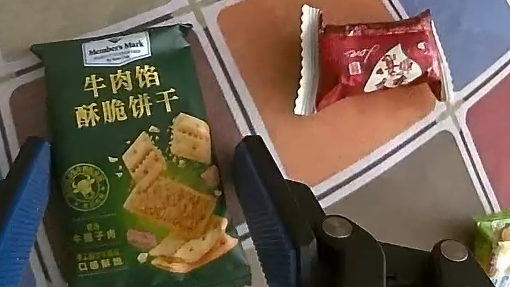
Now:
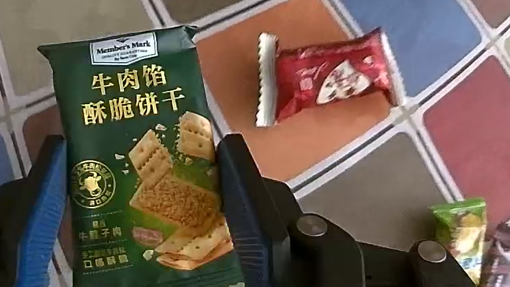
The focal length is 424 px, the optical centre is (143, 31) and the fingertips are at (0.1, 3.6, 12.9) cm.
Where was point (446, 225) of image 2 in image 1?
[488, 240]
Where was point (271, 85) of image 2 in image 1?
[313, 66]
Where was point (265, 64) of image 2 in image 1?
[307, 41]
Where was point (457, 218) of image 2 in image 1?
[498, 232]
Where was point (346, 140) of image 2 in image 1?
[388, 135]
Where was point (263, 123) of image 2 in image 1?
[302, 111]
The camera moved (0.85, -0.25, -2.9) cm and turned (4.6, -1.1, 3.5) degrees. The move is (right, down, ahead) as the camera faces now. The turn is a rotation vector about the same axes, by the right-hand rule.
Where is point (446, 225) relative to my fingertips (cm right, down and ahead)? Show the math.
Match in image 1: (488, 240)
Lens distortion: too large to triangulate
Estimated depth ≈ 11.2 cm
Right of the camera ≈ 11.0 cm
Down from the camera ≈ 7.0 cm
Offset = (right, down, depth) - fingertips = (11.0, 7.0, 11.2) - (0.1, 3.6, 12.9) = (10.9, 3.4, -1.7) cm
Between the fingers? no
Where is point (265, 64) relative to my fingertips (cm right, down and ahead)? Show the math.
Match in image 1: (307, 41)
Lens distortion: too large to triangulate
Estimated depth ≈ 15.2 cm
Right of the camera = (x - centre x) × depth / focal length = (265 - 143) × 15.2 / 424 = 4.4 cm
Down from the camera = (y - centre y) × depth / focal length = (64 - 31) × 15.2 / 424 = 1.2 cm
Offset = (right, down, depth) - fingertips = (4.4, 1.2, 15.2) - (0.1, 3.6, 12.9) = (4.3, -2.4, 2.3) cm
Between the fingers? no
